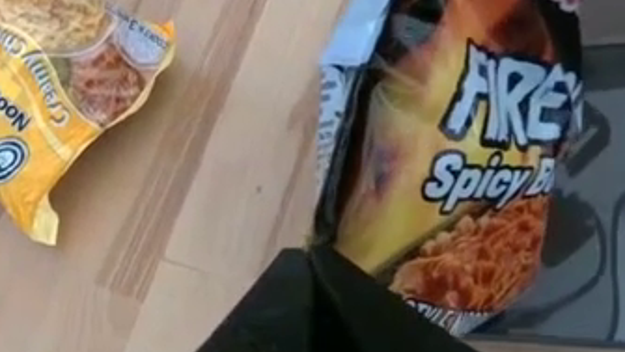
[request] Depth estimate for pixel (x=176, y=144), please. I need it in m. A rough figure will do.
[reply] Maybe 0.28 meters.
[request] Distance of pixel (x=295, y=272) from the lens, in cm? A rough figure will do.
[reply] Roughly 9 centimeters from the viewpoint.
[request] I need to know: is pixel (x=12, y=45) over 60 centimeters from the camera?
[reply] no
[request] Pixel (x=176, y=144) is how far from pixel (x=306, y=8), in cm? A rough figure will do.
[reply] The distance is about 9 centimeters.
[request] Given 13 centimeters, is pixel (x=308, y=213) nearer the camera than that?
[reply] no
